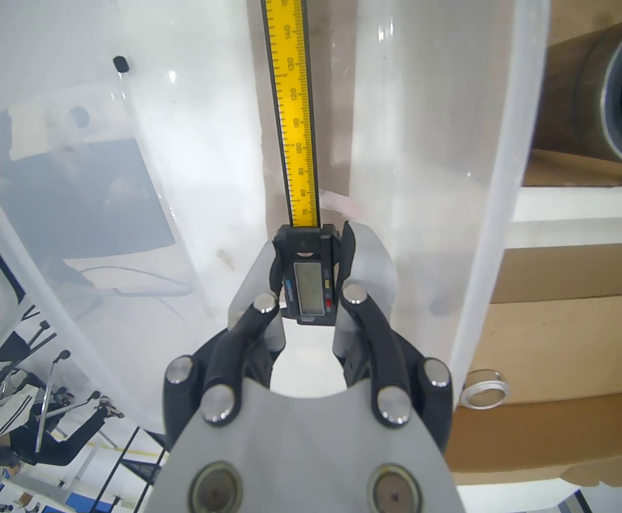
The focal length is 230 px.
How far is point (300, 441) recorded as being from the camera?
0.052 m

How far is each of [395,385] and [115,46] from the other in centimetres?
22.5

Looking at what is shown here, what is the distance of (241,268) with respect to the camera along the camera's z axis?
19.7 cm

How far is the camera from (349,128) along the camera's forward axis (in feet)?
0.456

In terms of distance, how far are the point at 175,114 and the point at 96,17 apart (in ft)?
0.234

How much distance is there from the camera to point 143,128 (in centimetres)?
15.1

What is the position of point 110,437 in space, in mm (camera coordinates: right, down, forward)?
(-2082, 1971, 2188)

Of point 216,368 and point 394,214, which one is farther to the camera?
point 394,214

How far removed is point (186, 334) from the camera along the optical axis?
0.680 feet

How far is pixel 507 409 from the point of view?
242mm

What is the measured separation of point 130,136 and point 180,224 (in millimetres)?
69

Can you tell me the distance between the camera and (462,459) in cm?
21.1

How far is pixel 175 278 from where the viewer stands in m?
0.201

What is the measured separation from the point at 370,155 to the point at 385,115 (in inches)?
0.91

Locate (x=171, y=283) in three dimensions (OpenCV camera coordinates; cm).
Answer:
(-12.1, 3.1, 19.9)

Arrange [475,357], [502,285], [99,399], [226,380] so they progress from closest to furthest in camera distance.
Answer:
1. [226,380]
2. [502,285]
3. [475,357]
4. [99,399]

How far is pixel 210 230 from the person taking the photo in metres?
0.183

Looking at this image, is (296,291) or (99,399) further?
(99,399)

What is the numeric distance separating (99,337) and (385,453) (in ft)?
0.516

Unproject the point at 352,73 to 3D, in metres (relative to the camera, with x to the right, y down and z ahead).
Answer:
(0.023, -0.097, 0.126)

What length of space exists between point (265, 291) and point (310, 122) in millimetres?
73

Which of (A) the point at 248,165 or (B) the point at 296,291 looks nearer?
(B) the point at 296,291

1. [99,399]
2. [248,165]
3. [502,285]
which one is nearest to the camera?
[248,165]
